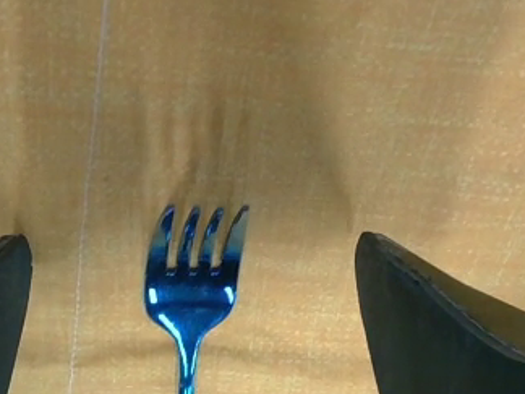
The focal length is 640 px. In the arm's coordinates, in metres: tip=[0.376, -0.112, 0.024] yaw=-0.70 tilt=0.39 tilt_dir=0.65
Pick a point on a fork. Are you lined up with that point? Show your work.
Fork: at (193, 268)
Going straight down, the gripper lands at: (188, 237)
Offset right in the picture ~ 0.001 m
Offset up in the picture ~ -0.010 m
Picture right, in the arm's axes = (cos(yaw), sin(yaw)) = (cos(-0.70), sin(-0.70)) = (0.765, -0.644)
Picture up, in the arm's axes = (-sin(yaw), cos(yaw)) = (0.644, 0.765)
Move = offset right * picture right + offset up * picture up = 0.001 * (0.765, -0.644) + (-0.010) * (0.644, 0.765) = (-0.006, -0.008) m
Goal = tip + move = (0.376, -0.112) + (-0.006, -0.008) = (0.370, -0.120) m
Length of the move = sqrt((-0.006)**2 + (-0.008)**2) = 0.010 m
Lined up (within 0.02 m)? 0.010 < 0.02, so yes
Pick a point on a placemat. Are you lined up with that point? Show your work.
Placemat: at (341, 23)
Going straight down, the gripper lands at: (188, 237)
Offset right in the picture ~ 0.031 m
Offset up in the picture ~ 0.052 m
Picture right, in the arm's axes = (cos(yaw), sin(yaw)) = (cos(-0.70), sin(-0.70)) = (0.765, -0.644)
Picture up, in the arm's axes = (-sin(yaw), cos(yaw)) = (0.644, 0.765)
Move = offset right * picture right + offset up * picture up = 0.031 * (0.765, -0.644) + 0.052 * (0.644, 0.765) = (0.057, 0.020) m
Goal = tip + move = (0.376, -0.112) + (0.057, 0.020) = (0.433, -0.092) m
Length of the move = sqrt(0.057**2 + 0.020**2) = 0.060 m
Lined up (within 0.02 m)? 0.060 >= 0.02, so no
